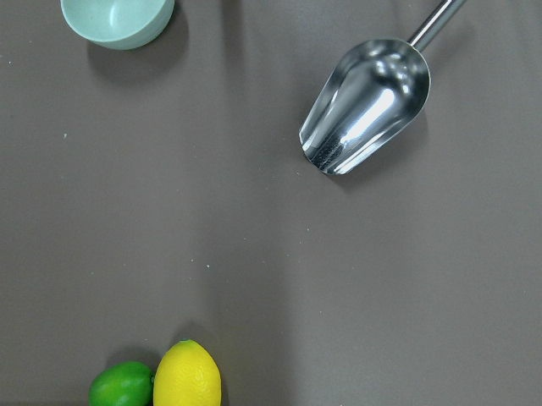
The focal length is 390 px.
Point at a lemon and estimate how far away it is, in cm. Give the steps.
Location: (187, 380)
Edges: (157, 373), (218, 373)
Size in the image = 218 - 157 = 61 px
Physical size: about 6.0 cm
Distance from the camera = focal length * physical size / size in the image = 390 * 6.0 / 61 = 38.4 cm
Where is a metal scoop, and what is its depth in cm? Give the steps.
Location: (375, 92)
Edges: (354, 47), (419, 111)
Size in the image = sqrt((419 - 354)^2 + (111 - 47)^2) = 91 px
Physical size: about 9.4 cm
Distance from the camera = focal length * physical size / size in the image = 390 * 9.4 / 91 = 40.3 cm
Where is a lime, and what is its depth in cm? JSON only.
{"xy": [124, 384], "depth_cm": 39.2}
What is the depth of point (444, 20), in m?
0.388
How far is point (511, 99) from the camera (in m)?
0.413
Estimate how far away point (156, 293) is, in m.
0.446
